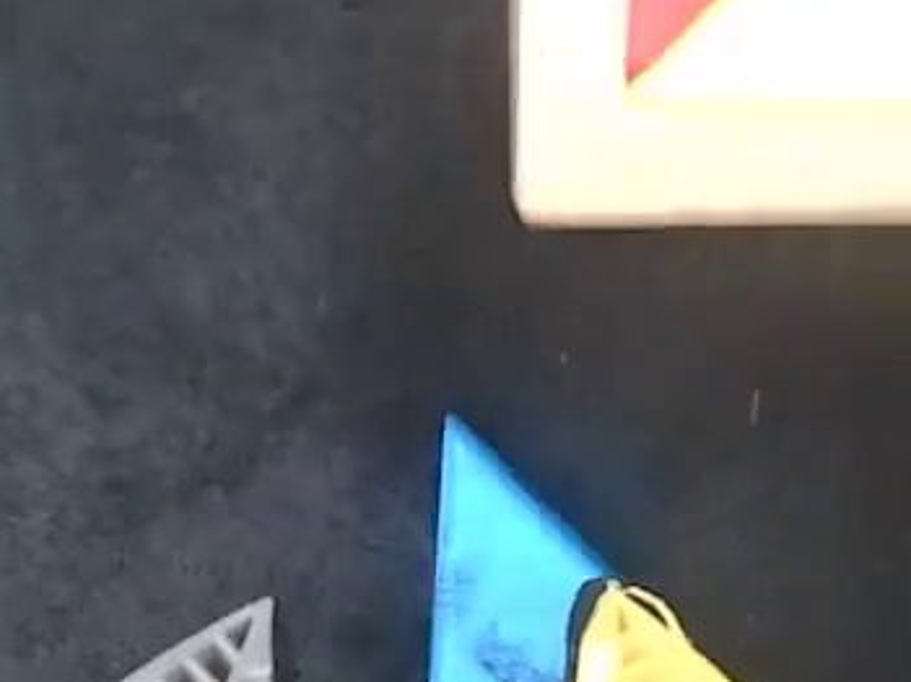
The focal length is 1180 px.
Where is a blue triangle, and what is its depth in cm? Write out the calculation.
Position in the image: (491, 579)
Edges: (432, 600), (575, 608)
Span in pixels = √((575 - 432)² + (608 - 600)²) = 143 px
Real span ≈ 1.8 cm
Distance = focal length · real span / span in pixels = 1180 · 1.8 / 143 = 14.9 cm
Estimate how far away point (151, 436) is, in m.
0.143
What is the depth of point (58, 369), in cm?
14.0
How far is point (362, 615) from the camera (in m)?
0.153
